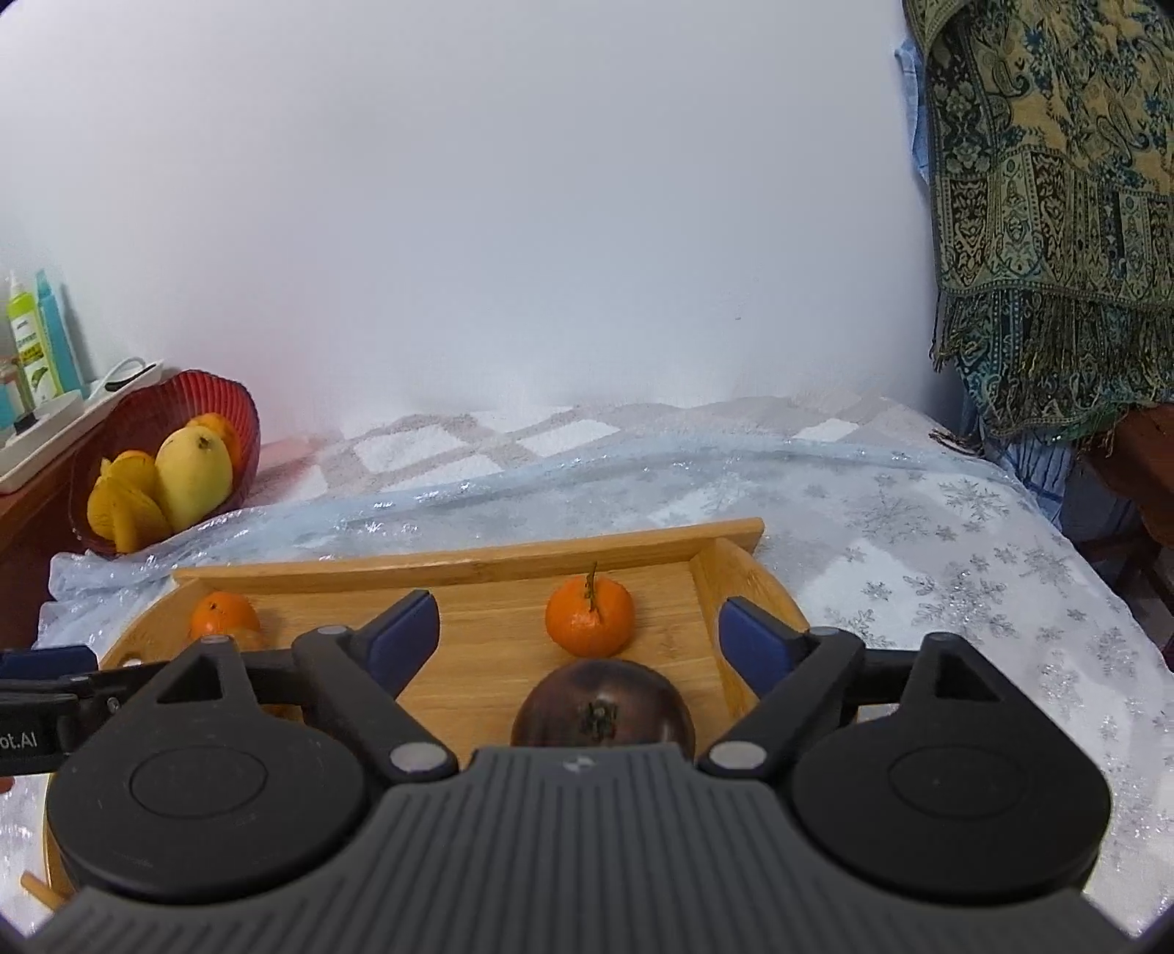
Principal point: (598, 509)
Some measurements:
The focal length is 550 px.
What are the camera-frame x, y, z coordinates of the stem-up mandarin, in centimeters? The axes are x right, y down, z forward. (0.3, 6.4, 23.4)
